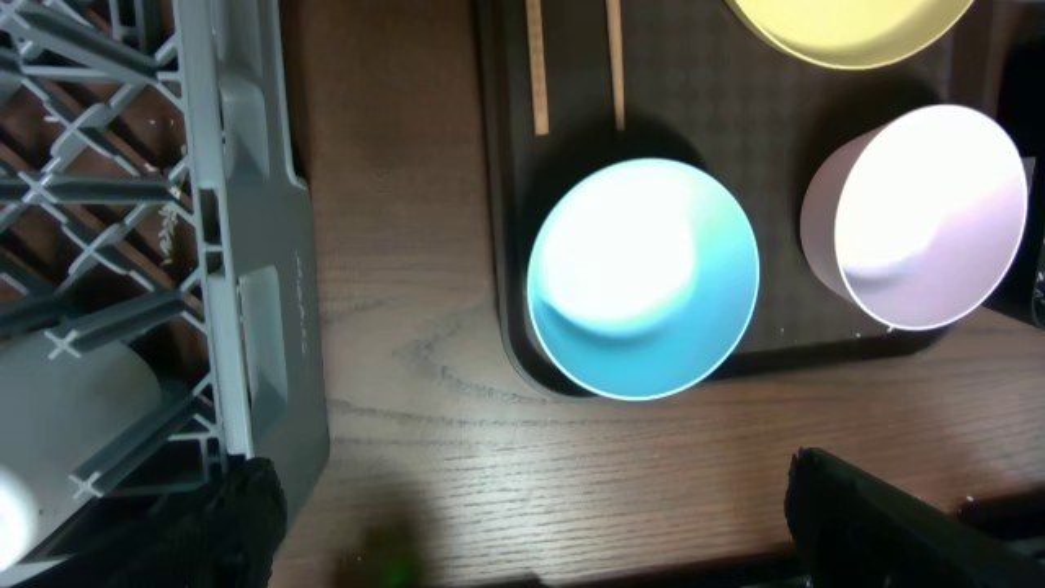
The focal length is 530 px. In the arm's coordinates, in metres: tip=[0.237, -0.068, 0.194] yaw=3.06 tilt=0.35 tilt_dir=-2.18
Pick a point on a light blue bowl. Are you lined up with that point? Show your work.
Light blue bowl: pixel (644, 365)
Going straight down, the gripper lands at: (455, 300)
Gap right in the image ≈ 0.100 m
Gap up in the image ≈ -0.033 m
Image right, in the arm's axes = (cos(yaw), sin(yaw)) = (cos(3.06), sin(3.06)) = (-0.997, 0.082)
Image up, in the arm's axes = (-sin(yaw), cos(yaw)) = (-0.082, -0.997)
Move = gap right × image right + gap up × image up = 0.100 × (-0.997, 0.082) + (-0.033) × (-0.082, -0.997) = (-0.097, 0.041) m
Target = tip + move = (0.237, -0.068) + (-0.097, 0.041) = (0.140, -0.027) m
Distance to move = √((-0.097)² + 0.041²) = 0.105 m
Lined up (within 0.02 m)? 0.105 ≥ 0.02, so no
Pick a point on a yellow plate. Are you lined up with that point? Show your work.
Yellow plate: pixel (840, 33)
Going straight down, the gripper lands at: (455, 300)
Gap right in the image ≈ 0.218 m
Gap up in the image ≈ 0.153 m
Image right, in the arm's axes = (cos(yaw), sin(yaw)) = (cos(3.06), sin(3.06)) = (-0.997, 0.082)
Image up, in the arm's axes = (-sin(yaw), cos(yaw)) = (-0.082, -0.997)
Move = gap right × image right + gap up × image up = 0.218 × (-0.997, 0.082) + 0.153 × (-0.082, -0.997) = (-0.230, -0.135) m
Target = tip + move = (0.237, -0.068) + (-0.230, -0.135) = (0.007, -0.203) m
Distance to move = √((-0.230)² + (-0.135)²) = 0.267 m
Lined up (within 0.02 m)? 0.267 ≥ 0.02, so no
